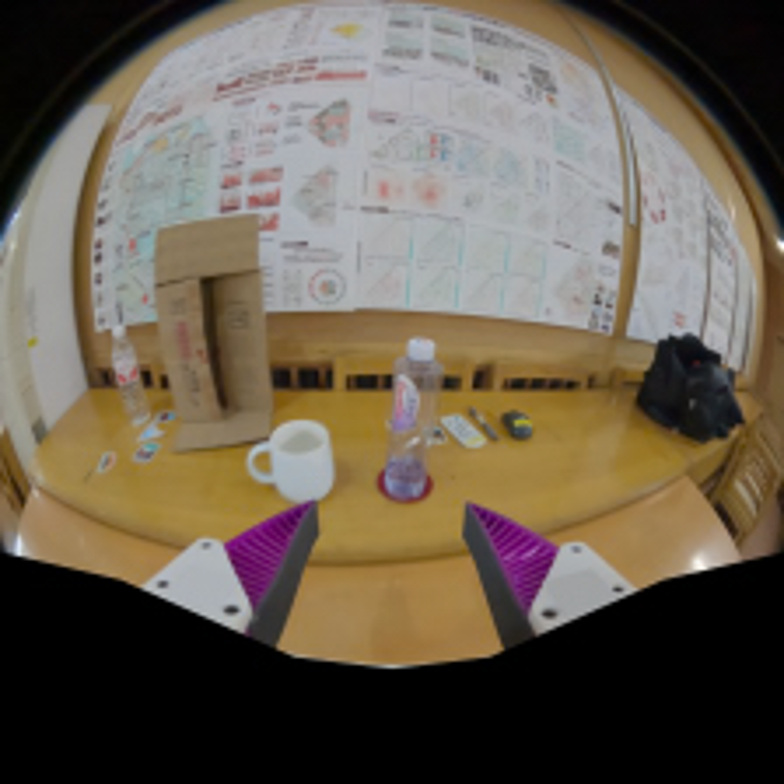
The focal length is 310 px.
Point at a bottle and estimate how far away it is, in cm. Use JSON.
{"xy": [418, 372], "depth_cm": 34.8}
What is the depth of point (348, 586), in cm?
34.5
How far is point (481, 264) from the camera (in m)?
0.68
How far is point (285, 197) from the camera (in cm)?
55.5
